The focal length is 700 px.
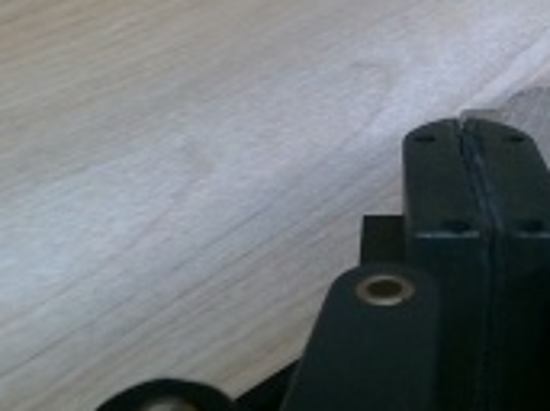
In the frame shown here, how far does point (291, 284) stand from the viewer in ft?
0.45

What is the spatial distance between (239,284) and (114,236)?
0.085ft

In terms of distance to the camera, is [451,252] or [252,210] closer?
[451,252]

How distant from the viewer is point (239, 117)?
0.478 ft

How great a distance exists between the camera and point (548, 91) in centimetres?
14.0

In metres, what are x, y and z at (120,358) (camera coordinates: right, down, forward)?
(-0.027, 0.027, 0.135)

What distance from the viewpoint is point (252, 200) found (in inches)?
5.53

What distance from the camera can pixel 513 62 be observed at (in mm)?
144

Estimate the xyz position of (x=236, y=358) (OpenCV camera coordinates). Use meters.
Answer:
(-0.006, 0.027, 0.133)

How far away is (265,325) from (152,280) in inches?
0.90

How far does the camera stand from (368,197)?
13.9 cm

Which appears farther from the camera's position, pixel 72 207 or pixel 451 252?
pixel 72 207

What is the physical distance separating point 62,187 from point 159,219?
0.79 inches

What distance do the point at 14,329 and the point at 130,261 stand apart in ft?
0.07

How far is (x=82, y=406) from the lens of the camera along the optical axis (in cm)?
13.3

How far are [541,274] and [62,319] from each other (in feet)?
0.30

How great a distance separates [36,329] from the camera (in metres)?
0.14

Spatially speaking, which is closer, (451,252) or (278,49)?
(451,252)

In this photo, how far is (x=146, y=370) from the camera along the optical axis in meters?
0.13

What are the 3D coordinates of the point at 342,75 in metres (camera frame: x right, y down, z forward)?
(0.014, -0.028, 0.146)
